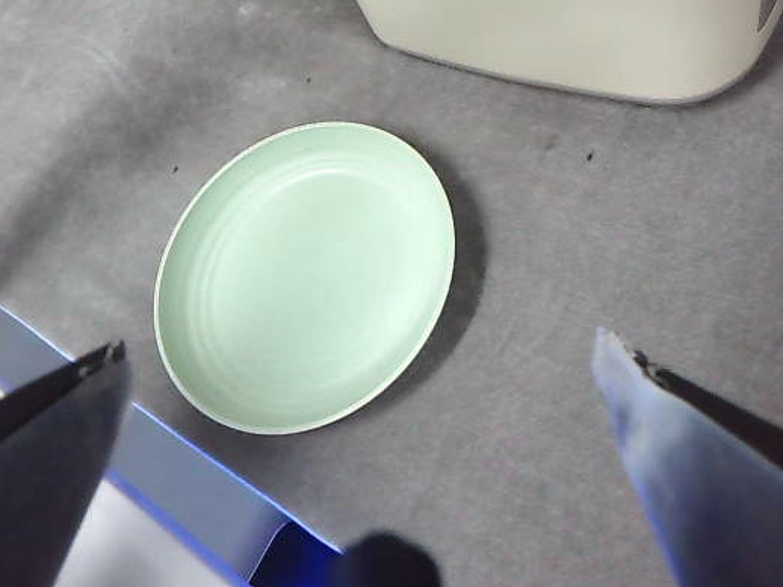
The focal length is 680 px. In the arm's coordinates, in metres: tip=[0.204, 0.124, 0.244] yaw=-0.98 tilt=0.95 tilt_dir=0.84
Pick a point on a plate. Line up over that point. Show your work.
Plate: at (307, 267)
Going straight down, the gripper lands at: (530, 521)
Gap right in the image ≈ -0.121 m
Gap up in the image ≈ 0.152 m
Image right, in the arm's axes = (cos(yaw), sin(yaw)) = (cos(-0.98), sin(-0.98)) = (0.557, -0.830)
Image up, in the arm's axes = (-sin(yaw), cos(yaw)) = (0.830, 0.557)
Move = gap right × image right + gap up × image up = -0.121 × (0.557, -0.830) + 0.152 × (0.830, 0.557) = (0.059, 0.185) m
Target = tip + move = (0.204, 0.124) + (0.059, 0.185) = (0.263, 0.309) m
Length of the move = √(0.059² + 0.185²) = 0.194 m
Lined up already (within 0.02 m)? 0.194 ≥ 0.02, so no
